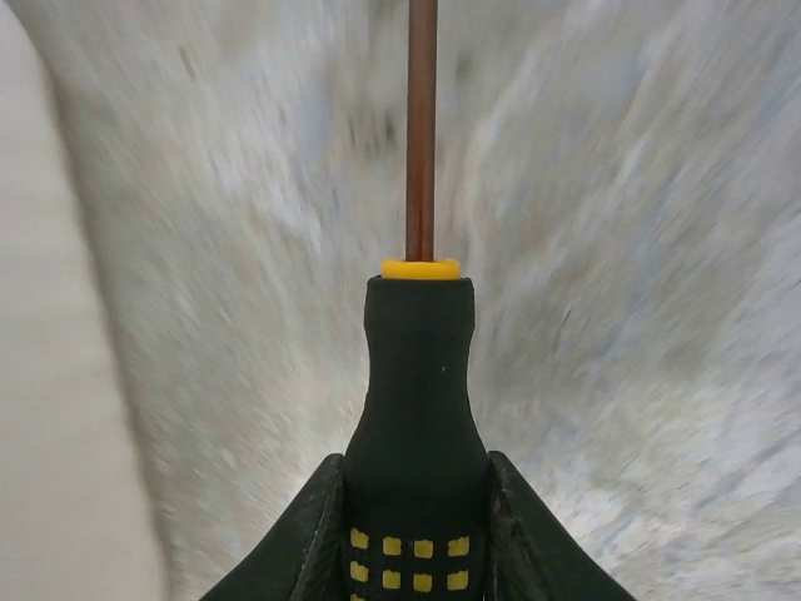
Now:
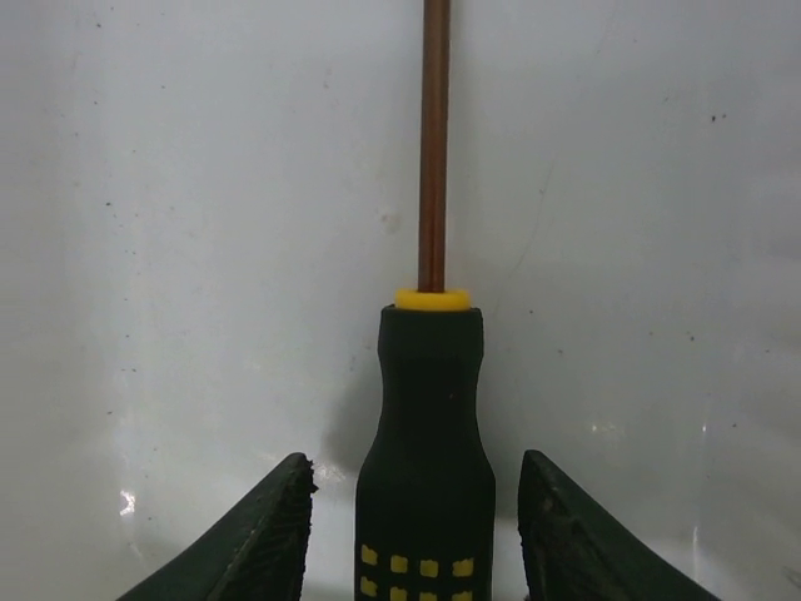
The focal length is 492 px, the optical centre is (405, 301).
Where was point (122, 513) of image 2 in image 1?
out of view
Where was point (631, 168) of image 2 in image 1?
[42, 311]
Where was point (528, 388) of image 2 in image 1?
[33, 449]
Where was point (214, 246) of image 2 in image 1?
out of view
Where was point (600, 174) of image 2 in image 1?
[29, 317]
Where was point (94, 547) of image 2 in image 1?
out of view
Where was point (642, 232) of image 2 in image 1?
[58, 348]
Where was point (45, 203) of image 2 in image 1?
out of view
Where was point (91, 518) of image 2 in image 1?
out of view
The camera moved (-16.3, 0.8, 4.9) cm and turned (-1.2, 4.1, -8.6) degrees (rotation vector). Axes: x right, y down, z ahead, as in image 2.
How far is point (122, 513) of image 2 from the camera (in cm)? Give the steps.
Same point in image 1: out of view, so can't triangulate
Depth ~ 11.6 cm
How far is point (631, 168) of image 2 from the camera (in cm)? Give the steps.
Same point in image 1: (42, 311)
Lens distortion: small
Without the rotation = (42, 311) rotated by (1.2, -4.1, 8.6) degrees = (-12, 241)
Disparity in x = -12 - 631 = -643 px
Pixels from centre = -12 - 405 = -417 px
Depth = (focal length * move right - pixels from centre * move ahead) / disparity = (492 * (-16.3) - (-417) * 4.9) / (-643) = (-8019.6 - (-2043.3)) / (-643) = -5976.3 / (-643) = 9.3 cm
